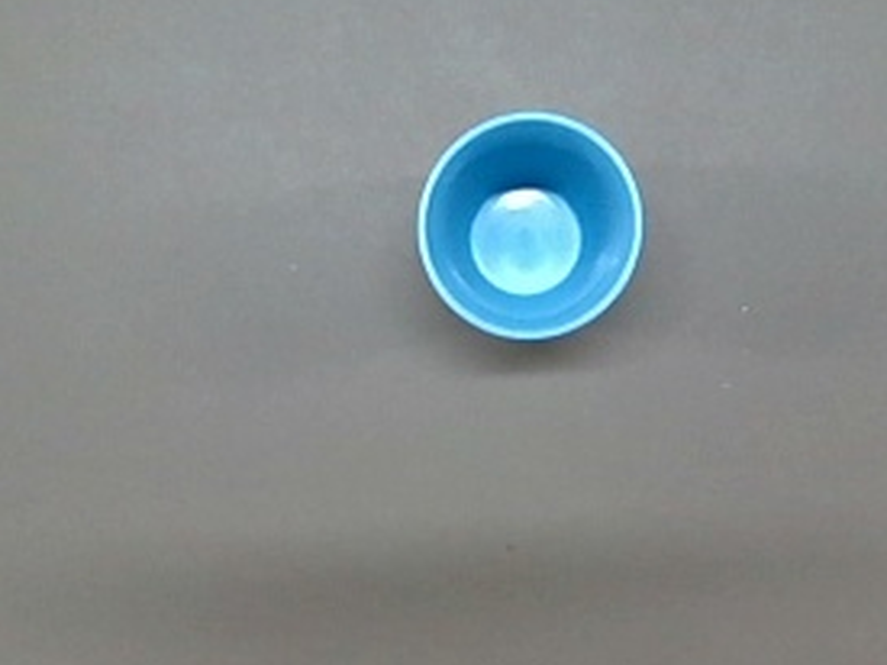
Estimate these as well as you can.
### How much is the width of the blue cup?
3.5 in

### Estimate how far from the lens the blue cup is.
21.0 in

